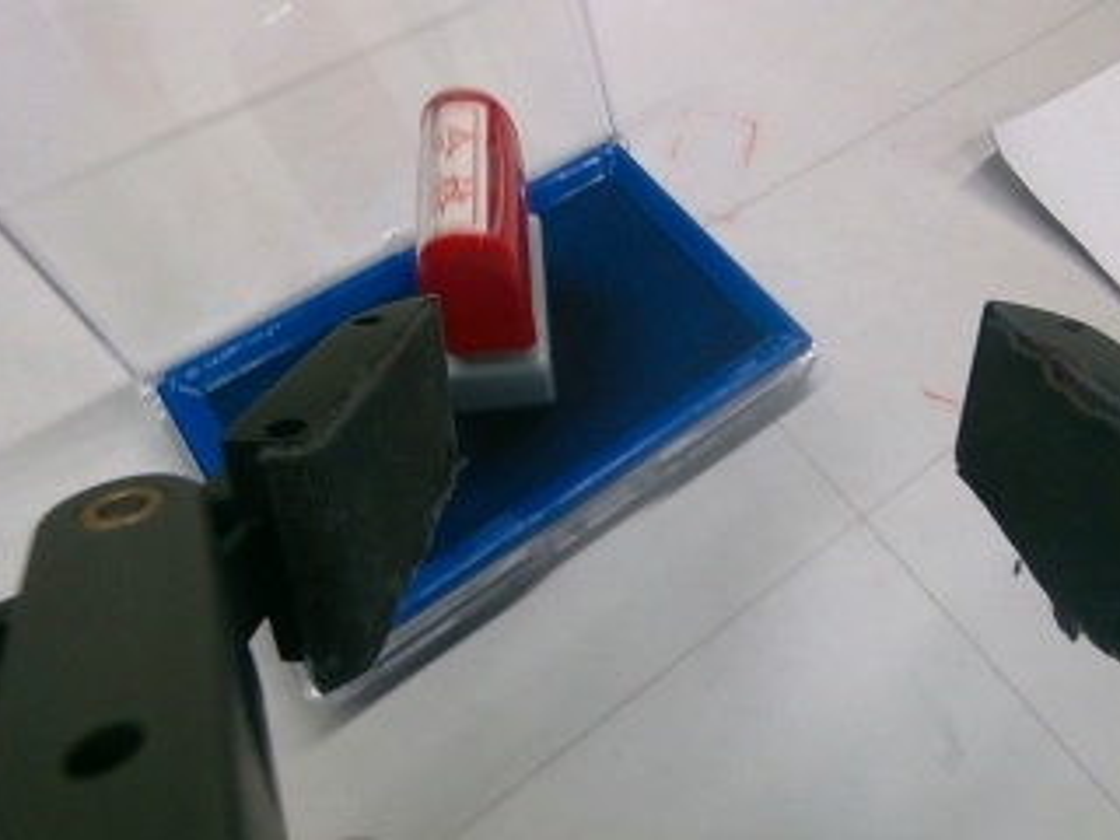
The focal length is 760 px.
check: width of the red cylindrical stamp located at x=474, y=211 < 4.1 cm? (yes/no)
Yes.

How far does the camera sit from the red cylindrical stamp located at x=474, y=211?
135 mm.

